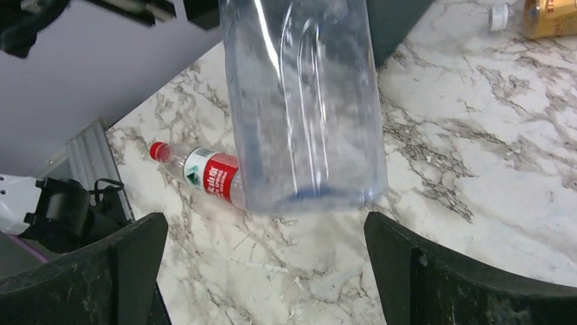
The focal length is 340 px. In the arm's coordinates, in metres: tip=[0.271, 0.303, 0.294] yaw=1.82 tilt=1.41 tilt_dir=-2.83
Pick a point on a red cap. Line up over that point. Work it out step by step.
Red cap: at (160, 154)
Going straight down, the gripper lands at: (359, 308)
Gap right in the picture ≈ -0.275 m
Gap up in the picture ≈ 0.239 m
Picture right, in the arm's axes = (cos(yaw), sin(yaw)) = (cos(1.82), sin(1.82)) = (-0.247, 0.969)
Picture up, in the arm's axes = (-sin(yaw), cos(yaw)) = (-0.969, -0.247)
Move = gap right · picture right + gap up · picture up = -0.275 · (-0.247, 0.969) + 0.239 · (-0.969, -0.247) = (-0.164, -0.326) m
New position = tip + move = (0.271, 0.303) + (-0.164, -0.326) = (0.107, -0.023) m
Length of the move = √((-0.164)² + (-0.326)²) = 0.365 m
Lined up before the move (within 0.02 m)? 0.365 ≥ 0.02, so no
